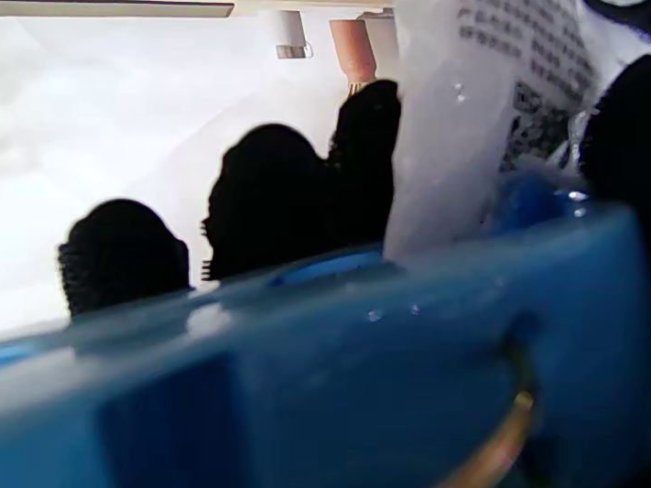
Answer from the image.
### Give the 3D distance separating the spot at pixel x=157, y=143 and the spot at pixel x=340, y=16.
348 millimeters.

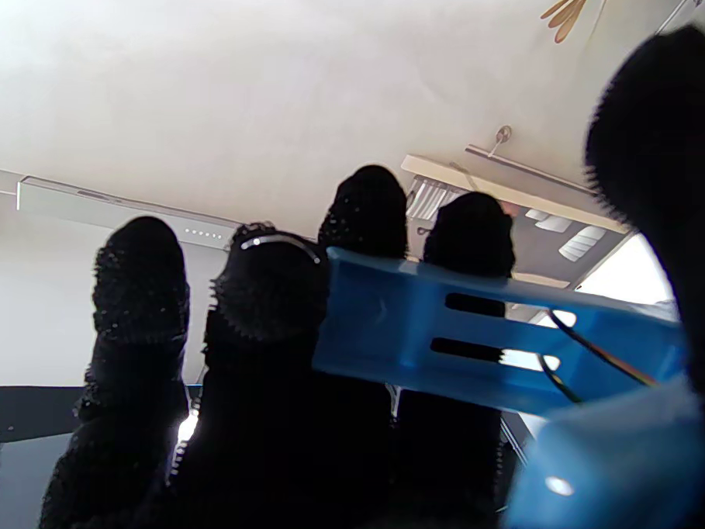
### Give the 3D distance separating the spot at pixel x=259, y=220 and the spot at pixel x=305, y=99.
221 millimeters.

